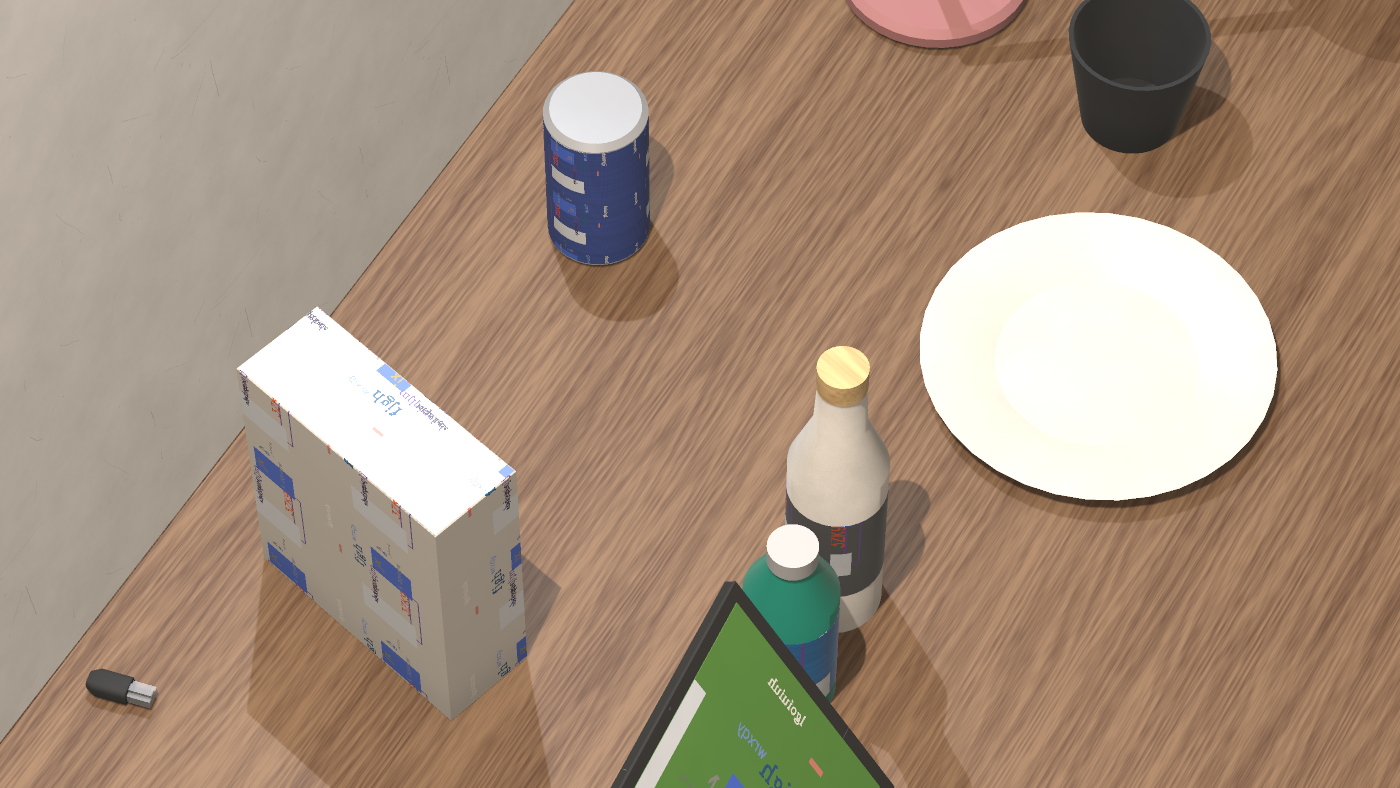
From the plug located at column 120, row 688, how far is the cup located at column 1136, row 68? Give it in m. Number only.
0.80
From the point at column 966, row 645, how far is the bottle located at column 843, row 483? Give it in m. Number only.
0.17
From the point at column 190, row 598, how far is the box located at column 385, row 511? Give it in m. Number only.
0.23
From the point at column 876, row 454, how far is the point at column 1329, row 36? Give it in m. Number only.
0.58
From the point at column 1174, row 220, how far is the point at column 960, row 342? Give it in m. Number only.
0.18
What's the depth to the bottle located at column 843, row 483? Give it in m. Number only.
2.45
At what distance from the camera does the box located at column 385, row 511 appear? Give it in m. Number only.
2.40
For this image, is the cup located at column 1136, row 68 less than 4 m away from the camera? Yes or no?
yes
